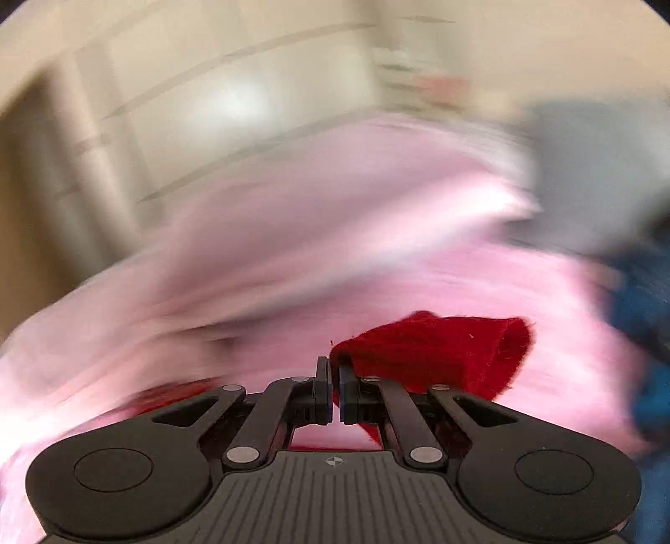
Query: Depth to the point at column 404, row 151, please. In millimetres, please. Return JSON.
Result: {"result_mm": 492}
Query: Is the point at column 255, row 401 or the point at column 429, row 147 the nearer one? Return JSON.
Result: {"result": "point at column 255, row 401"}
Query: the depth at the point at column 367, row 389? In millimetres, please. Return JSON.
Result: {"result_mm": 97}
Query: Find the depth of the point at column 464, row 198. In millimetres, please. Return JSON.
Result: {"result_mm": 466}
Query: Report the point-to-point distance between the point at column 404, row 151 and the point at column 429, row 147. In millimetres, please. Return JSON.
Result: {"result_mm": 46}
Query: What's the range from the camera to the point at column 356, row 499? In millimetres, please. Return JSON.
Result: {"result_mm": 45}
